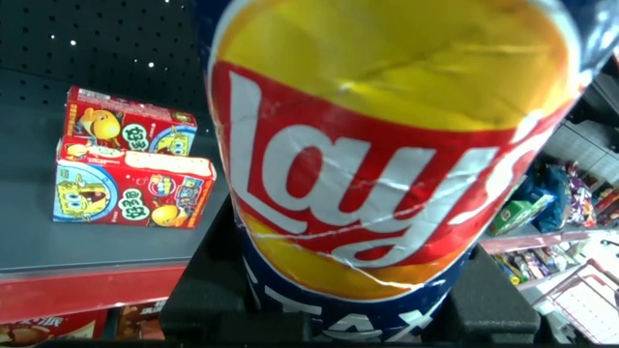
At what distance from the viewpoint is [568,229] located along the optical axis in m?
1.279

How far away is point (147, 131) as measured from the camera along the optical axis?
46.3cm

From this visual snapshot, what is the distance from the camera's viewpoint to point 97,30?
48.5 centimetres

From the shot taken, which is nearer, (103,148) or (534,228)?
(103,148)

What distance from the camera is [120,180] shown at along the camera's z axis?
354 mm

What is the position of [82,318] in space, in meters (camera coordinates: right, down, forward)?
(-0.438, 0.293, 0.614)

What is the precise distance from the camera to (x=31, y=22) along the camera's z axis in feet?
1.431

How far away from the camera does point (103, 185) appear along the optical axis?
1.146 feet

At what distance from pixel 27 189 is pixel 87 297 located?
0.478 ft

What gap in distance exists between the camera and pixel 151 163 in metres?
0.369

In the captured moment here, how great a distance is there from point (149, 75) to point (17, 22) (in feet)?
0.585

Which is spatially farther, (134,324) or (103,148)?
(134,324)

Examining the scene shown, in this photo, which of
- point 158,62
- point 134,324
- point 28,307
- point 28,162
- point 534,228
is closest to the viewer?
point 28,307

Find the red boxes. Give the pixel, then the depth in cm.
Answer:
(132, 184), 36.2 cm

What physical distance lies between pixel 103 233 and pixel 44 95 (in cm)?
28.3

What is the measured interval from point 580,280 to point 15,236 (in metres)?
2.020

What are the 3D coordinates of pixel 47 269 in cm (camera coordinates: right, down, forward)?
(-25.9, 10.0, 31.5)

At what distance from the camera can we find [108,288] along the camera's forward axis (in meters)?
0.356
